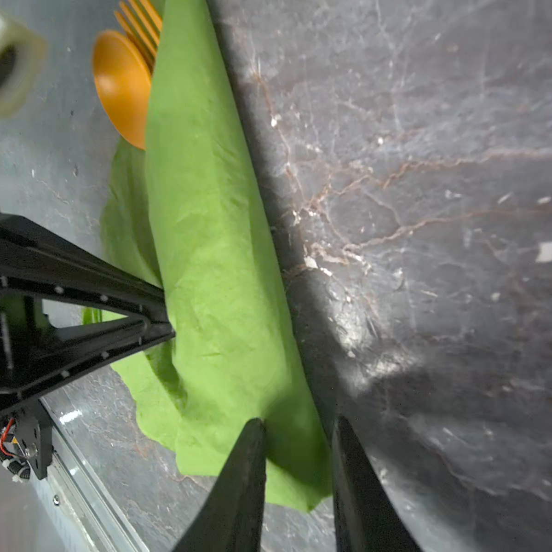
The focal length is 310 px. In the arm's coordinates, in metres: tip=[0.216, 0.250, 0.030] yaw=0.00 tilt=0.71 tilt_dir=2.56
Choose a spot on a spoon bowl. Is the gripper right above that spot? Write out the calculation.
Spoon bowl: at (120, 86)
Spot straight below the gripper: (312, 424)
Offset right in the image ~ -0.101 m
Offset up in the image ~ 0.122 m
Image right, in the arm's axes = (cos(yaw), sin(yaw)) = (cos(0.00), sin(0.00)) = (1.000, 0.000)
Image up, in the arm's axes = (-sin(yaw), cos(yaw)) = (0.000, 1.000)
Move = offset right * image right + offset up * image up = -0.101 * (1.000, 0.000) + 0.122 * (0.000, 1.000) = (-0.101, 0.122) m
New position = tip + move = (0.216, 0.250) + (-0.101, 0.122) = (0.115, 0.372) m
Length of the move = sqrt((-0.101)**2 + 0.122**2) = 0.158 m
Lined up (within 0.02 m)? 0.158 >= 0.02, so no
